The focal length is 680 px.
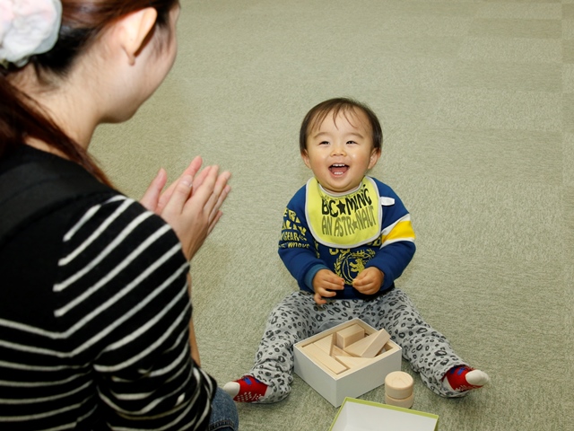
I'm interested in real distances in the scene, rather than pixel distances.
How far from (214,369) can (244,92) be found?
72.5 inches

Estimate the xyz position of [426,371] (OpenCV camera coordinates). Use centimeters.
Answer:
(31, 34, 150)

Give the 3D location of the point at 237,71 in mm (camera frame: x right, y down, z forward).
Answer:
(-254, -735, 3455)

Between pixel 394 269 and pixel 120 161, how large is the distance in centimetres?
144

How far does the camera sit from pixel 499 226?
6.81ft

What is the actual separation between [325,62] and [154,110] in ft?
3.23

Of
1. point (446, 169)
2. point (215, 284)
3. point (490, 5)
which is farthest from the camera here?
point (490, 5)

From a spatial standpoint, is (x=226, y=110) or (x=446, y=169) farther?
(x=226, y=110)

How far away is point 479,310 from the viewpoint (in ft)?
5.72

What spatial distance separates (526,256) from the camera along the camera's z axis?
1.92 metres

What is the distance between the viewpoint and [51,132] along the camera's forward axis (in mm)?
739

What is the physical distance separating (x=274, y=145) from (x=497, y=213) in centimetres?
92

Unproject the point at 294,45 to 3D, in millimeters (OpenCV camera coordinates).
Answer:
(43, -958, 3811)

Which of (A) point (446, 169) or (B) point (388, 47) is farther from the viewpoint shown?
(B) point (388, 47)

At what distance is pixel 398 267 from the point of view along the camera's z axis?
61.2 inches

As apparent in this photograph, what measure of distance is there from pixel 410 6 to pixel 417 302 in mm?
3086

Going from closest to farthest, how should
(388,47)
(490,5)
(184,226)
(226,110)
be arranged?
(184,226) → (226,110) → (388,47) → (490,5)

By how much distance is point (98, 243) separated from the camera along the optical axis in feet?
2.19

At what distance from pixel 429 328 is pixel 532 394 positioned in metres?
0.26

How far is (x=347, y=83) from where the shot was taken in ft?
10.7

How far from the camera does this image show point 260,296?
1846mm

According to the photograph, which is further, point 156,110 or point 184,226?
point 156,110

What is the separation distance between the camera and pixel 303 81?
329 centimetres
